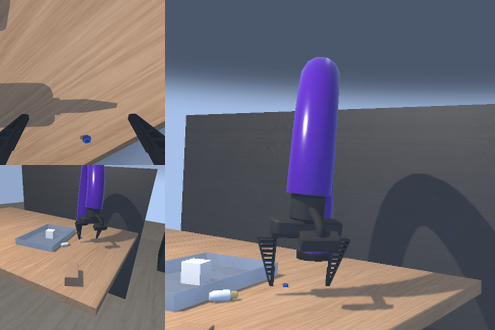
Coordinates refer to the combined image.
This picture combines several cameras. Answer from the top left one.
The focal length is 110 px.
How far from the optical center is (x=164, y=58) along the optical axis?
4.10 inches

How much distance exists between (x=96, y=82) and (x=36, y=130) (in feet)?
0.315

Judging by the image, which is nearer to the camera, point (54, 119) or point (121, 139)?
point (54, 119)

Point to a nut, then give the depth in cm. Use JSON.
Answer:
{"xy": [86, 137], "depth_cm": 14.5}

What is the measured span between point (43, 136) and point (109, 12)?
0.151m

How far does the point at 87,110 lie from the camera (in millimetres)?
127

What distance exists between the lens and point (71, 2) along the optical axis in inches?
3.02

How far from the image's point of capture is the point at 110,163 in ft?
0.552

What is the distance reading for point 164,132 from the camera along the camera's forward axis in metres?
0.147

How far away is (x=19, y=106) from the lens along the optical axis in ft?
0.385

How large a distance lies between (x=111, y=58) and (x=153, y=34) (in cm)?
3.4

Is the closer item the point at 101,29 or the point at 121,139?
the point at 101,29

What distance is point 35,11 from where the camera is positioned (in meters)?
0.077

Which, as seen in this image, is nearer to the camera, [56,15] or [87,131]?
[56,15]

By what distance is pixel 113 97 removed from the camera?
121 mm

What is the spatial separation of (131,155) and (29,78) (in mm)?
160

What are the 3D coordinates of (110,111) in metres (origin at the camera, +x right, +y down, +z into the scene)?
(0.031, 0.032, 0.131)

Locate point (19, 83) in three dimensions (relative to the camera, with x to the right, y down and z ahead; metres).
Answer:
(-0.060, 0.001, 0.103)
